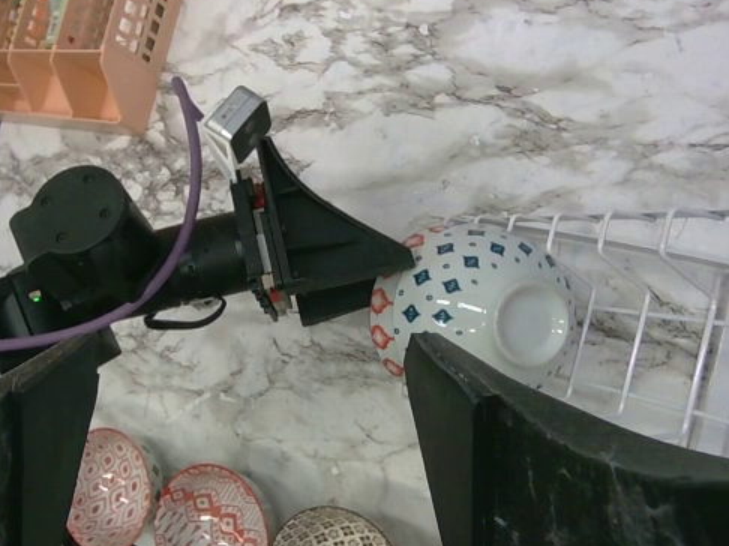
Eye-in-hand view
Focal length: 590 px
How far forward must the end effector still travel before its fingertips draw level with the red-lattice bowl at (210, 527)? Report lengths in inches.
The remaining forward travel before the fingers are even with the red-lattice bowl at (210, 527) is 2.6 in.
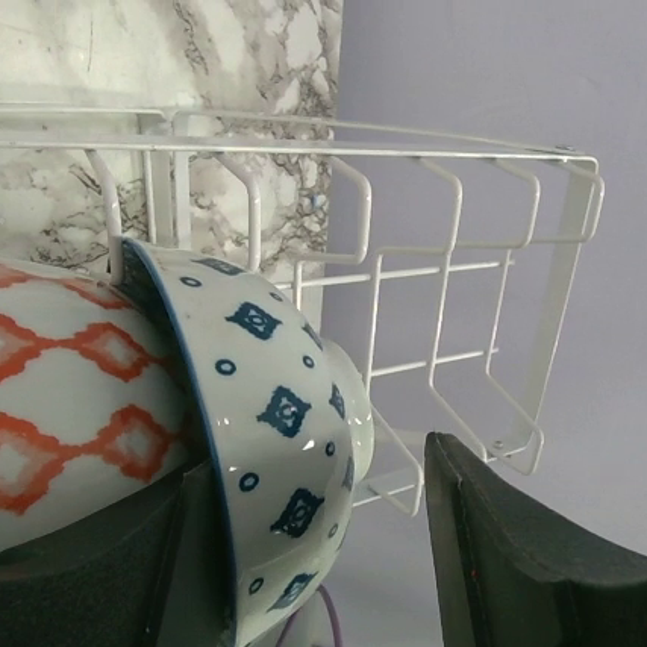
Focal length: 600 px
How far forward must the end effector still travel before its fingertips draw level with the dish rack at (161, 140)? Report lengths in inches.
The remaining forward travel before the fingers are even with the dish rack is 3.0 in.
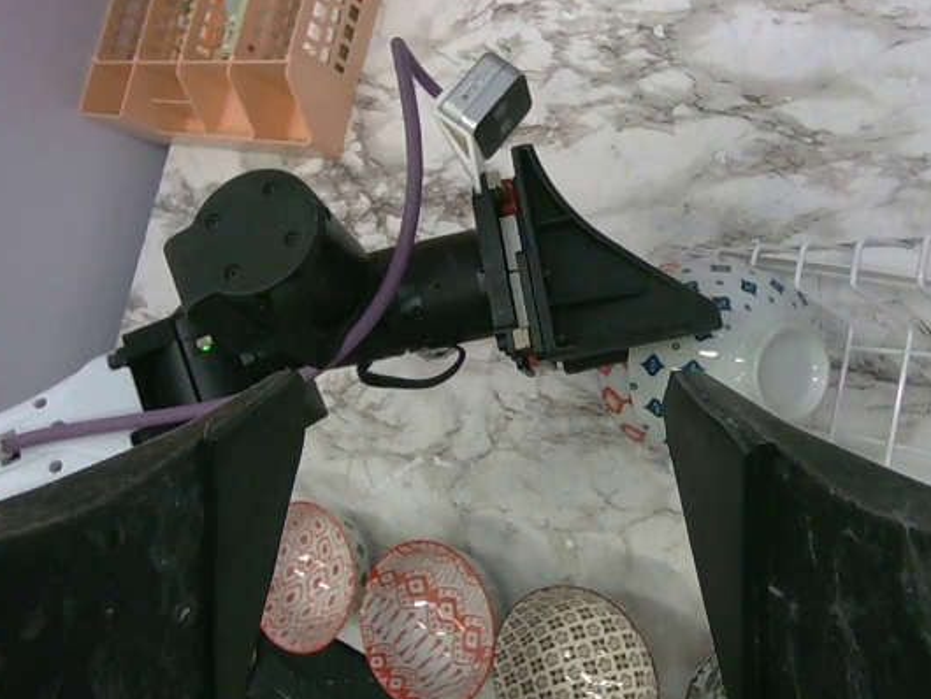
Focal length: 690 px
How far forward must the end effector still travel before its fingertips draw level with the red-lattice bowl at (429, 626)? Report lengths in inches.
The remaining forward travel before the fingers are even with the red-lattice bowl at (429, 626) is 1.9 in.
